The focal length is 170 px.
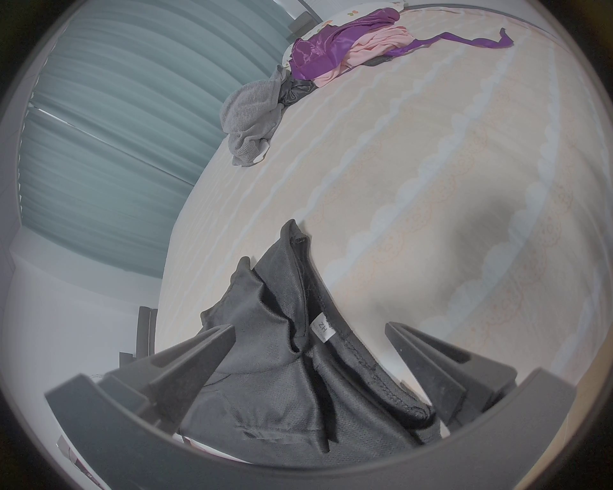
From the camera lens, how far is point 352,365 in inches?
3.63

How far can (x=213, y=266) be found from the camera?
287 millimetres

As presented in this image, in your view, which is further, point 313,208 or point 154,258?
point 154,258

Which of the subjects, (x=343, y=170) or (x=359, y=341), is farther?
(x=343, y=170)

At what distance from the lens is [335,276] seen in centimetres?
12.7

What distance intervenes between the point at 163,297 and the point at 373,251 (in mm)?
983

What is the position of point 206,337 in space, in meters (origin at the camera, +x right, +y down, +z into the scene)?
(-0.050, 0.046, 0.069)

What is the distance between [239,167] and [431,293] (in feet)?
1.480

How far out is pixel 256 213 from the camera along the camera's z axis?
23.8 centimetres

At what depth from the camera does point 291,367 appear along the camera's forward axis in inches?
4.27

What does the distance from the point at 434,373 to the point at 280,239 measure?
147 mm

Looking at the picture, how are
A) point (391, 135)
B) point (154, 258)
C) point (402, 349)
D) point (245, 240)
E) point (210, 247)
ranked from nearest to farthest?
point (402, 349), point (391, 135), point (245, 240), point (210, 247), point (154, 258)

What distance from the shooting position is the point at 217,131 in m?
1.123

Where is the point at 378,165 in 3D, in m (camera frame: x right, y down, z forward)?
(0.064, -0.071, 0.132)

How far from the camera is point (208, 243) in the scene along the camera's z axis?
34.6 cm

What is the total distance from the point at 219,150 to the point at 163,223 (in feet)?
4.080

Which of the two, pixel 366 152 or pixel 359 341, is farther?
pixel 366 152

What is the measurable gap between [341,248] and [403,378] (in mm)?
101

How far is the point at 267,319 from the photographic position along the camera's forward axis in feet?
0.454

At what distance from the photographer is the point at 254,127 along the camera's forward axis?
298mm

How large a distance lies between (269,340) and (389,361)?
95mm

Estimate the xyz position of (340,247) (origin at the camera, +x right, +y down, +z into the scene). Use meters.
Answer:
(0.028, 0.002, 0.133)

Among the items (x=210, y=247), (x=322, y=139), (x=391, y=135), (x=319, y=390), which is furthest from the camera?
(x=210, y=247)
